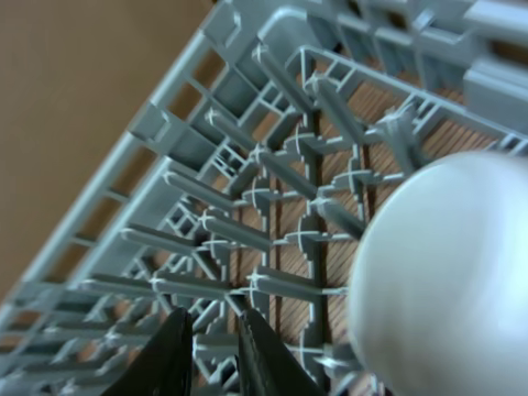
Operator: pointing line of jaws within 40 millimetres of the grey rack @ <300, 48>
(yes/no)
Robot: no
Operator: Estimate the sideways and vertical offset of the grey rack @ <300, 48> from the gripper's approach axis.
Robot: 75 millimetres to the right, then 60 millimetres up
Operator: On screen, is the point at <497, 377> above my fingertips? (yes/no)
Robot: no
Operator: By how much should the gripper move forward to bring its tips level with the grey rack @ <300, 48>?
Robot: roughly 267 millimetres
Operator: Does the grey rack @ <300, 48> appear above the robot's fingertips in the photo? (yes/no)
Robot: yes
